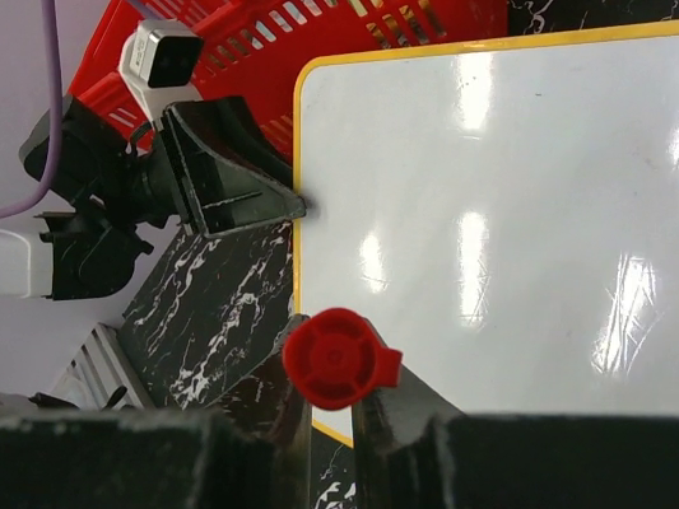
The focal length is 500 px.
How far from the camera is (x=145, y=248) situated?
435 millimetres

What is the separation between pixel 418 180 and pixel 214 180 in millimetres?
152

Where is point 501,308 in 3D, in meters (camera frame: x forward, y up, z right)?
(0.274, -0.030, 0.089)

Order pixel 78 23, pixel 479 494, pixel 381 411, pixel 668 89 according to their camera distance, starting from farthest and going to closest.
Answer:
pixel 78 23 → pixel 668 89 → pixel 381 411 → pixel 479 494

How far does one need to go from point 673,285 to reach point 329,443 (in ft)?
1.021

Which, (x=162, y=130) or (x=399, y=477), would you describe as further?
(x=162, y=130)

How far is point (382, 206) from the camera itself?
318 mm

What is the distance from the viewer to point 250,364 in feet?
1.783

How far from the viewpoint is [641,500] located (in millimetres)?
30

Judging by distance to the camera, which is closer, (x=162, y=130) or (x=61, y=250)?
(x=162, y=130)

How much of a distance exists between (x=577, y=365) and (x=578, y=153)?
106 mm

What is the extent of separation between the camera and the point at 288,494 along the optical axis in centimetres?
6.2

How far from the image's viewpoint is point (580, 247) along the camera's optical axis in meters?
0.241

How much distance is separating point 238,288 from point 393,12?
1.197 feet

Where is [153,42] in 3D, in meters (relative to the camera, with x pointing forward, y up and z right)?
(0.355, 0.150, -0.132)

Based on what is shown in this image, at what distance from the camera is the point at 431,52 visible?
27.8cm

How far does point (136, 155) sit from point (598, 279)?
359 mm

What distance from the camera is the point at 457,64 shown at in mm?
268

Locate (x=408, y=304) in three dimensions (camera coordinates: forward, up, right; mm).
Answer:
(315, -32, 43)

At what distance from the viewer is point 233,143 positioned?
390mm

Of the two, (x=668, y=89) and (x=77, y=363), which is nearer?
(x=668, y=89)

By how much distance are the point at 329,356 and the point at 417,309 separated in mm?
228

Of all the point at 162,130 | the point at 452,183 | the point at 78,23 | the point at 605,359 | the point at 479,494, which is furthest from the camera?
the point at 78,23
